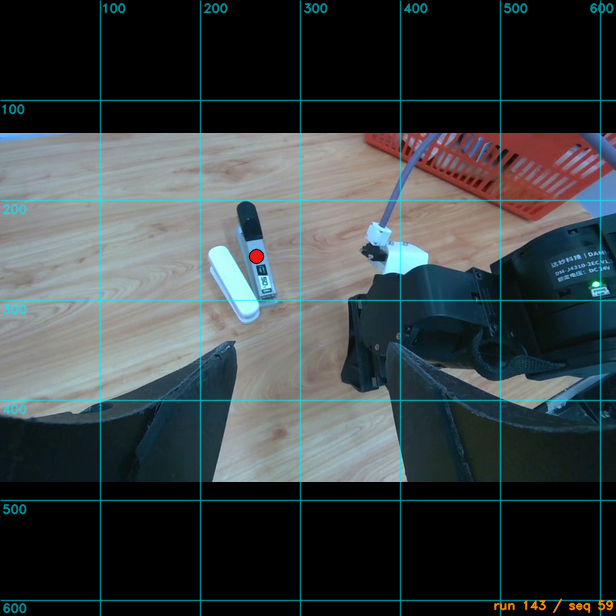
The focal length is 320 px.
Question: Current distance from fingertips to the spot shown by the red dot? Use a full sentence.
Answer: The distance from the fingertips to the spot shown by the red dot is 30.3cm.

